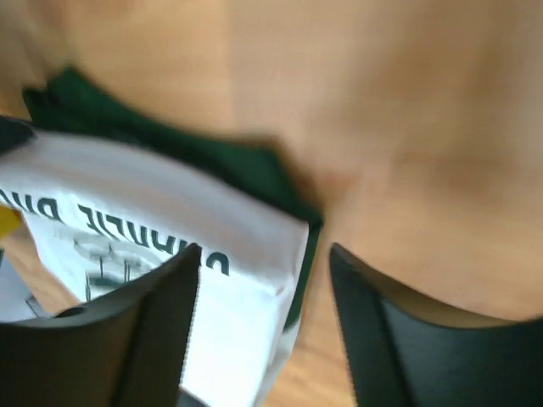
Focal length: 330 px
Tell me the distance between the camera and pixel <21, 57>.
(a) 110.8 cm (b) 12.6 cm (c) 26.0 cm (d) 53.6 cm

(c)

Distance of pixel <517, 253> from the lens?
(a) 31.6 cm (b) 15.8 cm (c) 63.0 cm

(b)

What depth would a depth sensor at the camera report for pixel <146, 224>?
(a) 18.1 cm (b) 12.2 cm

(a)

